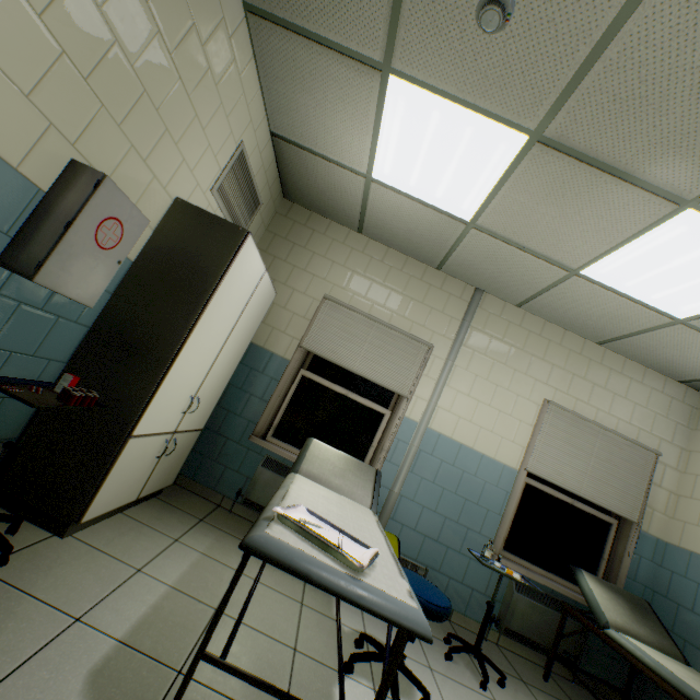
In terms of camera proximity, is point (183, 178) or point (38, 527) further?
point (183, 178)

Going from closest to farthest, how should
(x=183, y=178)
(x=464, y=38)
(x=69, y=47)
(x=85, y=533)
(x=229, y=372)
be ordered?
(x=69, y=47)
(x=464, y=38)
(x=85, y=533)
(x=183, y=178)
(x=229, y=372)

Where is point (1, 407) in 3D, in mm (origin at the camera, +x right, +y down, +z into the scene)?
(-1871, 308, 1880)

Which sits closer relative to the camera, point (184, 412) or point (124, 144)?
point (124, 144)

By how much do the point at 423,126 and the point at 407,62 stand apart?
16.2 inches

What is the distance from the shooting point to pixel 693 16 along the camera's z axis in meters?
1.40

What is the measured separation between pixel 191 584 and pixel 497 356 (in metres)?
3.46

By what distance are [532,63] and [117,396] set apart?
2.93m

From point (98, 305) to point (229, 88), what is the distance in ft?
5.65

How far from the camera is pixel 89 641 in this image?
57.2 inches

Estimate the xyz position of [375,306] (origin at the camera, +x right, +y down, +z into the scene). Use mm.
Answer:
(291, -490, 3967)

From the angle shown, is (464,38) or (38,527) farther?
(38,527)

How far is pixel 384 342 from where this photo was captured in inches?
152

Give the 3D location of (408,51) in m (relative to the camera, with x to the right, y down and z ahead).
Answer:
(0.34, -1.71, 2.01)

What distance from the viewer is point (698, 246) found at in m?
2.32

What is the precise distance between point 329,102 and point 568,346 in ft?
11.5

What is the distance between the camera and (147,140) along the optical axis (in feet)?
6.52

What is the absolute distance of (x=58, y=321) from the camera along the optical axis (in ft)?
6.47

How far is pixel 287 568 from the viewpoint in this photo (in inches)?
52.2

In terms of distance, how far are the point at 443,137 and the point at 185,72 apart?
5.42 ft

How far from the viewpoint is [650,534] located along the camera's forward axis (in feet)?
12.0

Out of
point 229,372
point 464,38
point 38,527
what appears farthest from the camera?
point 229,372

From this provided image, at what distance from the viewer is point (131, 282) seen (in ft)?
7.37
